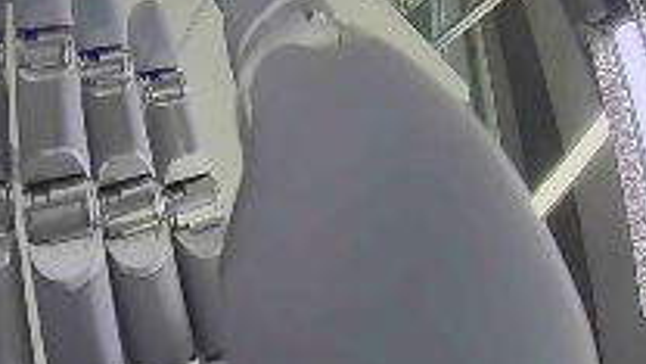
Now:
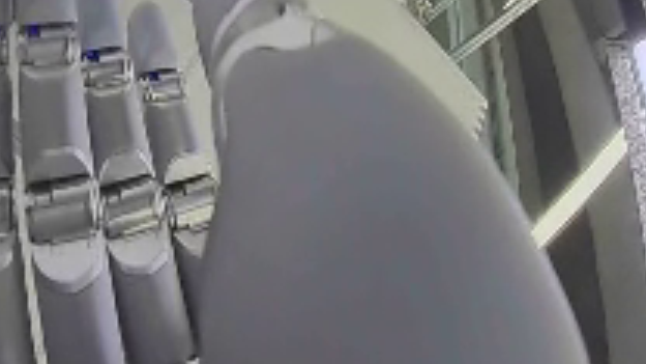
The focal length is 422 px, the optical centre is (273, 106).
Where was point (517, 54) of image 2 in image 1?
[499, 40]
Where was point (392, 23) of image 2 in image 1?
[382, 15]
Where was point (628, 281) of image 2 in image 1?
[615, 264]
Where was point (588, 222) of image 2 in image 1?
[574, 206]
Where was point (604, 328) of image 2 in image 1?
[593, 310]
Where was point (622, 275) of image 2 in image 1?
[610, 257]
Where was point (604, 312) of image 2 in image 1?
[592, 294]
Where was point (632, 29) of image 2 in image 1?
[612, 13]
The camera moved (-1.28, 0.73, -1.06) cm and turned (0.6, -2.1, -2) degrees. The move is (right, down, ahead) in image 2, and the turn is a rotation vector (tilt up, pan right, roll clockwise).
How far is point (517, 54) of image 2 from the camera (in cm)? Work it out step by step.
Same point in image 1: (499, 40)
Lens distortion: too large to triangulate
Depth by eye ≈ 267.9 cm
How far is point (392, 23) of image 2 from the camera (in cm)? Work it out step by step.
Same point in image 1: (382, 15)
Lens distortion: too large to triangulate
Depth by eye ≈ 131.9 cm
